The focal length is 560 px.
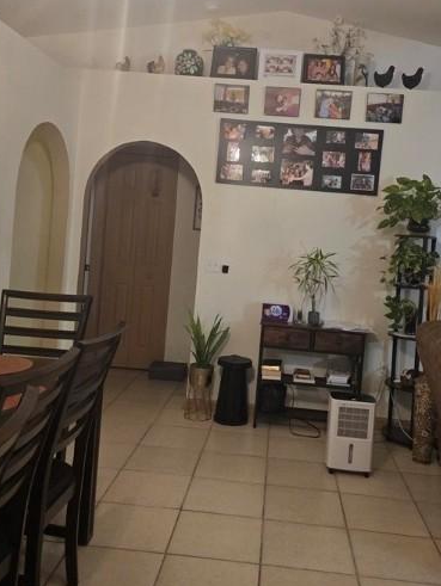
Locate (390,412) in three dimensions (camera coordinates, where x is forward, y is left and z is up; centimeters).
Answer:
(407, -122, -85)

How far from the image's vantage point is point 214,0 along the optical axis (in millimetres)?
4367

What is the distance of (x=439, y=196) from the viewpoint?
3863mm

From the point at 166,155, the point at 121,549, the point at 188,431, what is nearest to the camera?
the point at 121,549

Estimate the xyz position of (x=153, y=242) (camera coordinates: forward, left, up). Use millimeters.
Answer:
(5323, 628, 482)

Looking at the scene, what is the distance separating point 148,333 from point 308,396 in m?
1.71

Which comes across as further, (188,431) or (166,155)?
(166,155)

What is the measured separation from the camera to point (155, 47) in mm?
4786

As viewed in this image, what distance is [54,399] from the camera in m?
1.53

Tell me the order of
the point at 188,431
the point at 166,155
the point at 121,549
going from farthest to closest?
the point at 166,155, the point at 188,431, the point at 121,549

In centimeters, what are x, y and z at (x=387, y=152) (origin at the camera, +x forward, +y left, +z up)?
(425, -131, 110)

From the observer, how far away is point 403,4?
154 inches

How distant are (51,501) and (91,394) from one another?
0.37 meters

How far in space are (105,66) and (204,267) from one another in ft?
6.72

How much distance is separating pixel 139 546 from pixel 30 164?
2955 millimetres

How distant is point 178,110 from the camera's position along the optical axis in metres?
4.37

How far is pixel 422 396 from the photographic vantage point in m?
3.75

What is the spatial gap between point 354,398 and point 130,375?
2445 millimetres

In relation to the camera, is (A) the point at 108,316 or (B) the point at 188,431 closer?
(B) the point at 188,431

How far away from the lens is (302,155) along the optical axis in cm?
431

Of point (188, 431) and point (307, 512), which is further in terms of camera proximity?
point (188, 431)

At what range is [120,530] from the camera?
269 cm

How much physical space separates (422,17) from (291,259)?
2126 millimetres
